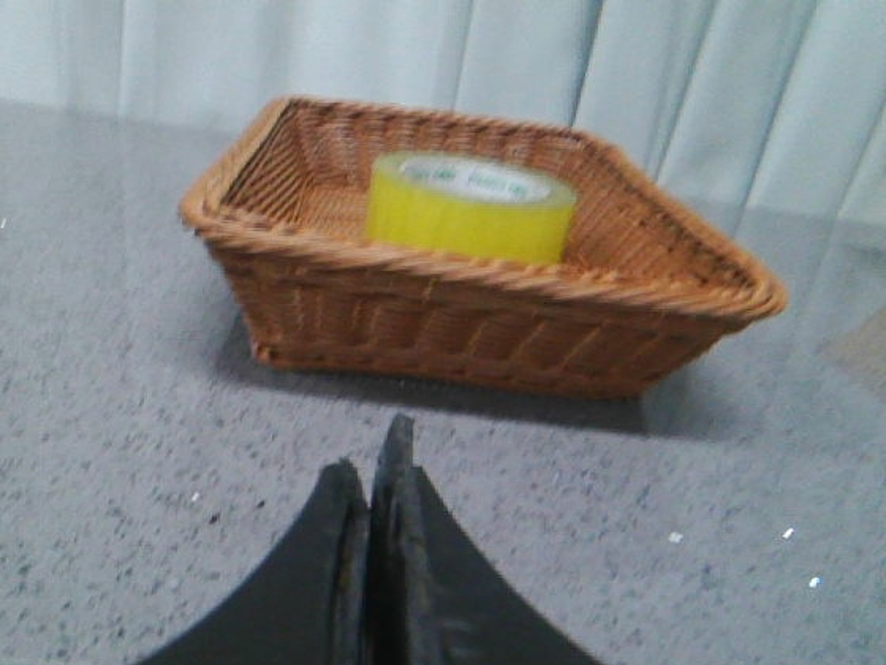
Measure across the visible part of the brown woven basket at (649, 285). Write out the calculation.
True size ≈ 23.4 cm
Edges: (186, 221), (776, 279)
Apparent size = √((776 - 186)² + (279 - 221)²) = 593 px
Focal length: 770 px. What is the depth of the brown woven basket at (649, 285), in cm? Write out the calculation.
Distance = focal length · true size / apparent size = 770 · 23.4 / 593 = 30.4 cm
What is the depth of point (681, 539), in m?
0.262
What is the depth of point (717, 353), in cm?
41.5
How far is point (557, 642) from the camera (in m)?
0.073
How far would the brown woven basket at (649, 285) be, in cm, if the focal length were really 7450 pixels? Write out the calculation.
Distance = focal length · true size / apparent size = 7450 · 23.4 / 593 = 294.0 cm
